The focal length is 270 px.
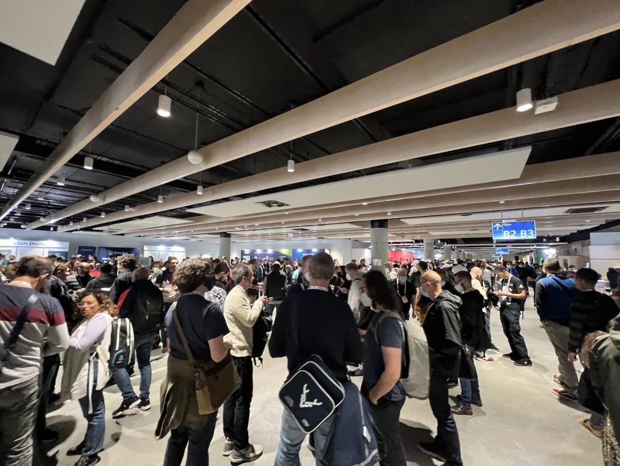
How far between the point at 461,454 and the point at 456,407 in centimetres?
84

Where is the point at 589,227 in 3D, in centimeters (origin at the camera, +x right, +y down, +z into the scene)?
(1358, -26, 1302)

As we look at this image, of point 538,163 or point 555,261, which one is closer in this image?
point 555,261

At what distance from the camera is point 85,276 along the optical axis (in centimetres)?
482

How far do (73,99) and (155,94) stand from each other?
1.18 m

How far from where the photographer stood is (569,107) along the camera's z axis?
283 centimetres

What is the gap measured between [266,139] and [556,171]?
15.7ft

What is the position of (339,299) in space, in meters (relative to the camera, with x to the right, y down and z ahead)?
(0.17, 0.40, 1.60)

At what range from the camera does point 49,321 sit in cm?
185

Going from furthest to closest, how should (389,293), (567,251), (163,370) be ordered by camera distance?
(567,251)
(163,370)
(389,293)

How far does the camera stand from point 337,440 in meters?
1.39

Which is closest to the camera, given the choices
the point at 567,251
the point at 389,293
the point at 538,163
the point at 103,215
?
the point at 389,293

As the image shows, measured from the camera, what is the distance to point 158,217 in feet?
35.9

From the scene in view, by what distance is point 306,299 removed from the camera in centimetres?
154

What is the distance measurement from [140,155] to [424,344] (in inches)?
245

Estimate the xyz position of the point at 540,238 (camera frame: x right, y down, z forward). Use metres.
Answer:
(15.65, 0.37, 18.16)

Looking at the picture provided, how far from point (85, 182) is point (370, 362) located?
29.9 feet

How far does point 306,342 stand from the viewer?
1493 mm

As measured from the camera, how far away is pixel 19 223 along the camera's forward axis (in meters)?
16.1

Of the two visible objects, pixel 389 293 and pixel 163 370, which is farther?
pixel 163 370

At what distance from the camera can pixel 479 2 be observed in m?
2.24

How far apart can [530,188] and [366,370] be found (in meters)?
6.33

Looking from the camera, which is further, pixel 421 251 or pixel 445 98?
pixel 421 251
